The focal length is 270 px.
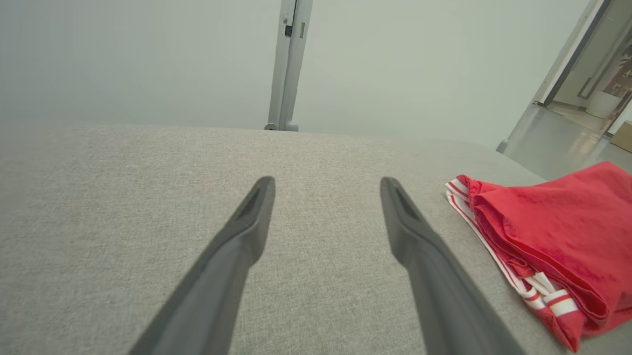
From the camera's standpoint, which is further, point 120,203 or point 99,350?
point 120,203

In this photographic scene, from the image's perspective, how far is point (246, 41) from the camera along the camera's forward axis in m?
0.601

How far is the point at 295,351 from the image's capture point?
160 millimetres

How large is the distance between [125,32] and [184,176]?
466 mm

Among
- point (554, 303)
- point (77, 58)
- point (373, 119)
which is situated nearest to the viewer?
point (554, 303)

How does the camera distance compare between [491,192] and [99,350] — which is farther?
[491,192]

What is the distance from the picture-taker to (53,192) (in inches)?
8.52

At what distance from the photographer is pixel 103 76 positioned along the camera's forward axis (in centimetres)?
54.9

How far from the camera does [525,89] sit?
3.265 ft

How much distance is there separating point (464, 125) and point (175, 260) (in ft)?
3.607

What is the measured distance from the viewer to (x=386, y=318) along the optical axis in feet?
0.621

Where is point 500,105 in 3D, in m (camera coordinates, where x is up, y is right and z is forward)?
(0.287, 0.729, 1.008)

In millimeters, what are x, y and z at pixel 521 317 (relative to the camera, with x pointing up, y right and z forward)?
(-119, 174, 216)

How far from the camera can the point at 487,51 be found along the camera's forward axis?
2.760 feet

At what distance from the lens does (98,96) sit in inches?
22.35

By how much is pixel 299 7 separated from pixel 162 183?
0.549m

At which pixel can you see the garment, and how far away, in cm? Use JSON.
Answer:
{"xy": [567, 243], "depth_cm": 25.5}

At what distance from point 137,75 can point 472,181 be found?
2.230 feet
